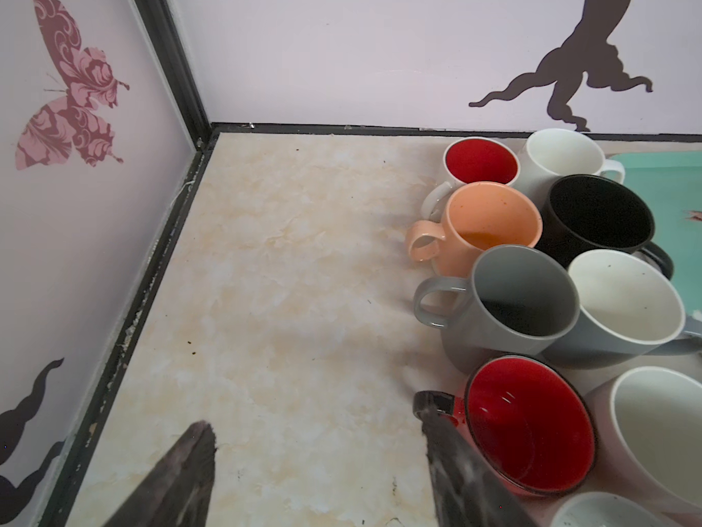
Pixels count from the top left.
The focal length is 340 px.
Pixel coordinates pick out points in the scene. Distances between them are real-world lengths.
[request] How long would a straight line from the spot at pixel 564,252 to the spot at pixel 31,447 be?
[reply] 55.2cm
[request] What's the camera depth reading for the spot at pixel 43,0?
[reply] 29.2cm
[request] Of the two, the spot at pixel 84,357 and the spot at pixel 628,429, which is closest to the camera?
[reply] The spot at pixel 628,429
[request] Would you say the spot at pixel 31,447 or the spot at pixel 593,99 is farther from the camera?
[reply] The spot at pixel 593,99
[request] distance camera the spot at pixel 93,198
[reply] 37.4cm
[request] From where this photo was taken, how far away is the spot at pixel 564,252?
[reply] 34.6cm
